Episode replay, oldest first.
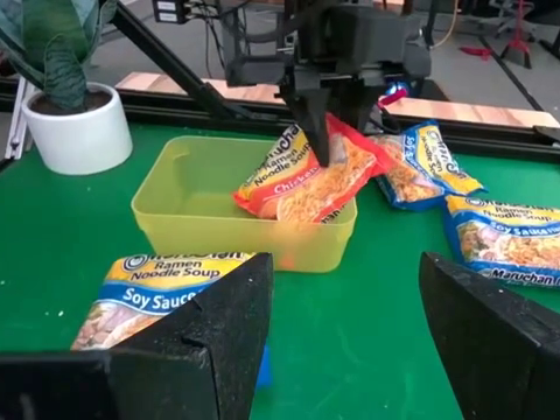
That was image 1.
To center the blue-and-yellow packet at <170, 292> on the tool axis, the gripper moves 119 millimetres left and 100 millimetres down.
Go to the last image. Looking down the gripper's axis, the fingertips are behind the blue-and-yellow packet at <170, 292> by 141 millimetres.
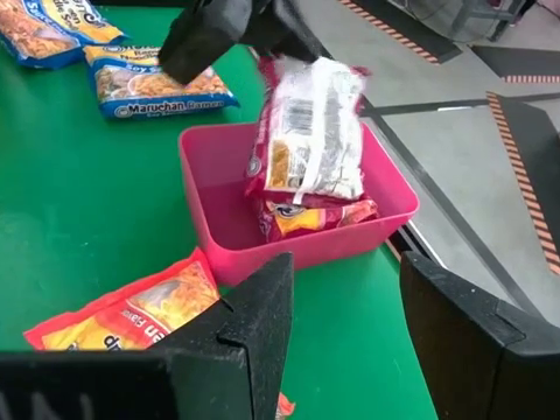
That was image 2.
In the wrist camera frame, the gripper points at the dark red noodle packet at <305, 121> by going up.
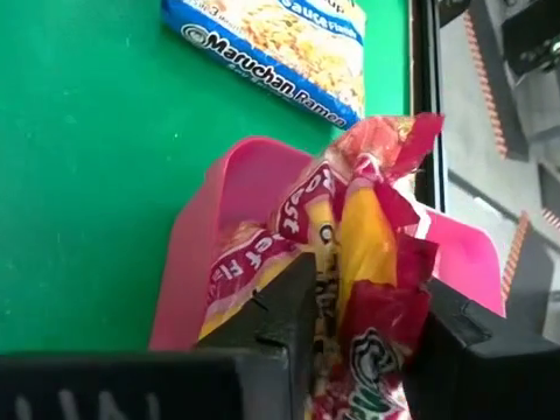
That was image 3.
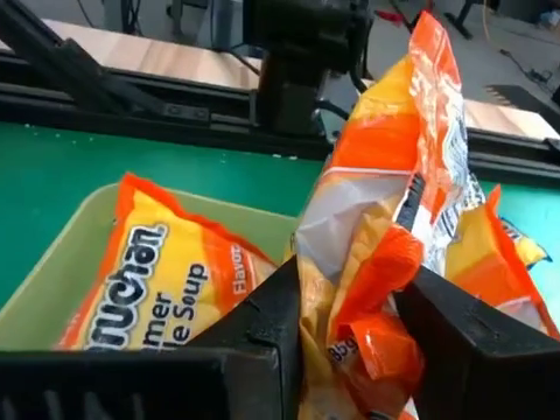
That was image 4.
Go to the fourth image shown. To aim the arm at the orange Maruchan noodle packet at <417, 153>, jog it 13 millimetres right and 35 millimetres up.
